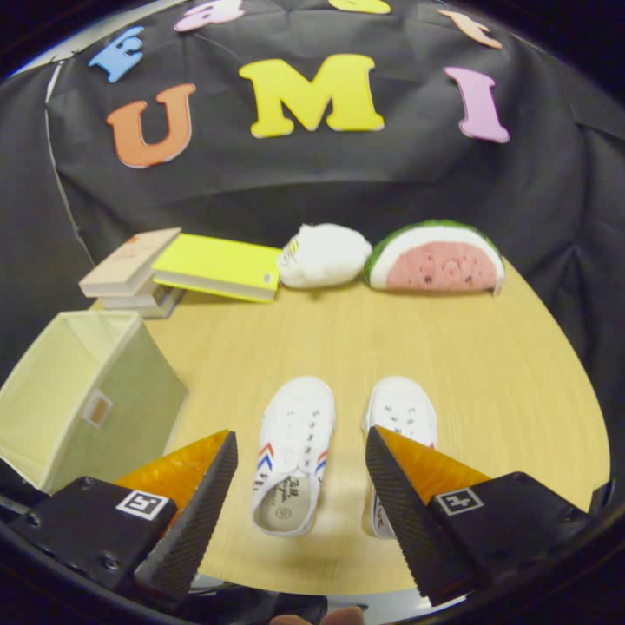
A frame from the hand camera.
**If the yellow book tows the white plush behind it, which way is the pair heading in the image, left or right?**
left

**Viewing this photo the right way up, on which side of the white plush does the yellow book appear: right or left?**
left

